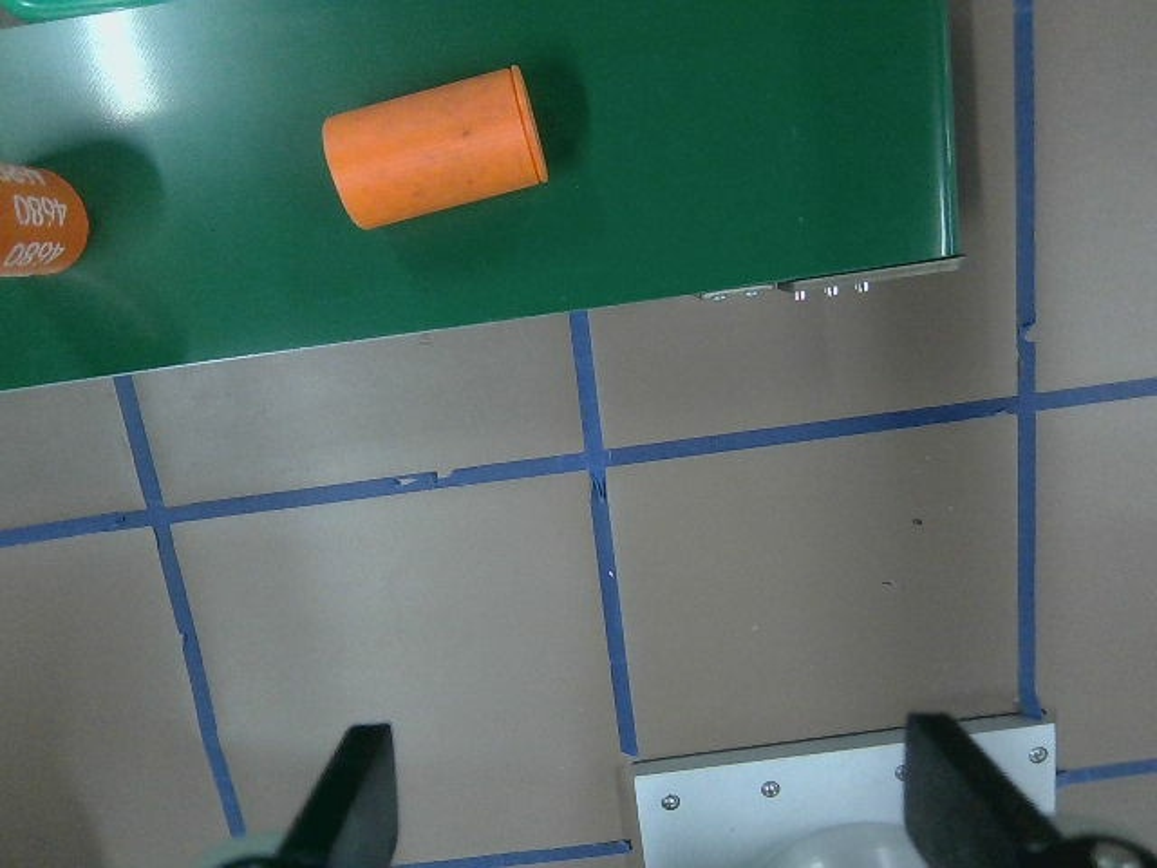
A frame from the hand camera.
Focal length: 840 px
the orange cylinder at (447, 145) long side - 3.3 inches.
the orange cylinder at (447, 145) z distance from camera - 13.0 inches.
